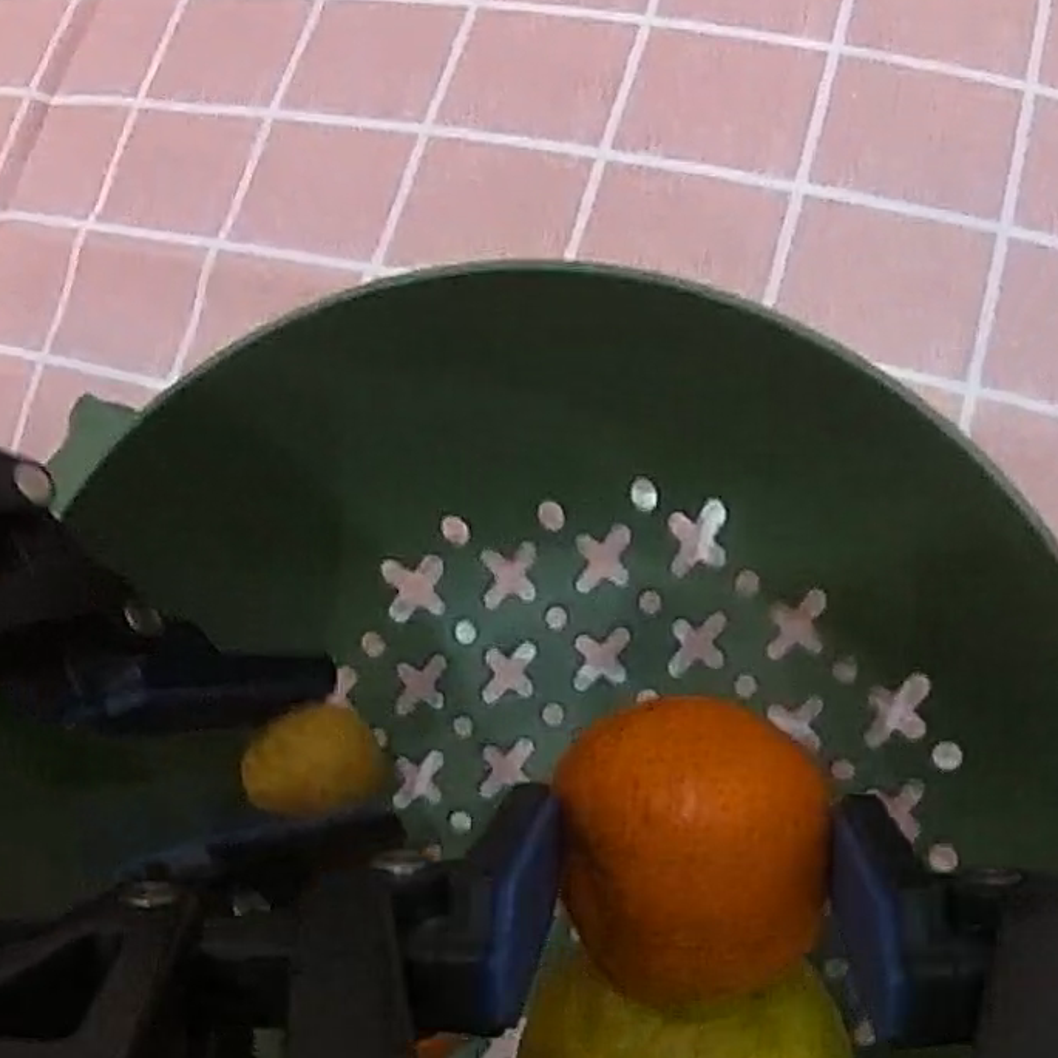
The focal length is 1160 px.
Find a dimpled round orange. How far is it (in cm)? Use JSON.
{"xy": [694, 876], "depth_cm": 13.1}
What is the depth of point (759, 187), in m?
0.25
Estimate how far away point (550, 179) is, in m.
0.26
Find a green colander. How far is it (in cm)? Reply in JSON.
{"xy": [539, 501], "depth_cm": 23.7}
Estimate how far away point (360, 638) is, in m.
0.24
